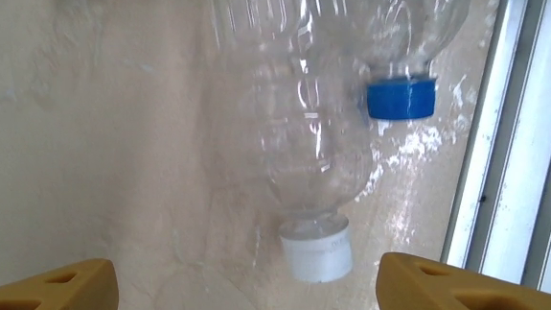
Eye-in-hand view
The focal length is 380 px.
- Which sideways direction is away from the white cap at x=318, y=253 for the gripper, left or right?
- Left.
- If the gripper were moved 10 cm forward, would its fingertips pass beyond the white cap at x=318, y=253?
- Yes.
